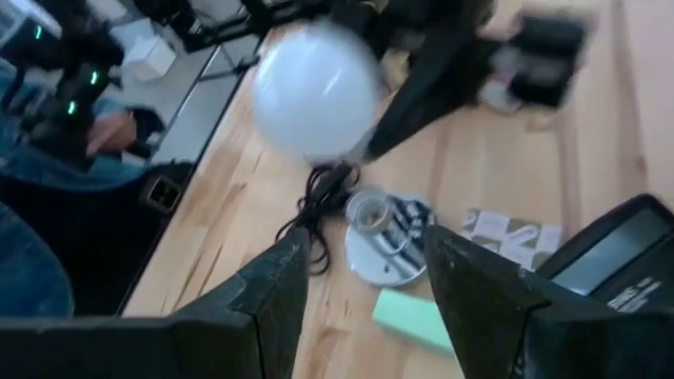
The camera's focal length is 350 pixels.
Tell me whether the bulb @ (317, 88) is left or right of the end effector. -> Left.
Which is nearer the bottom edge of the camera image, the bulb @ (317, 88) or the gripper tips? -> The gripper tips.
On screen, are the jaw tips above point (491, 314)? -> Yes.
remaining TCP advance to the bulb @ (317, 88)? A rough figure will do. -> Around 6 centimeters.
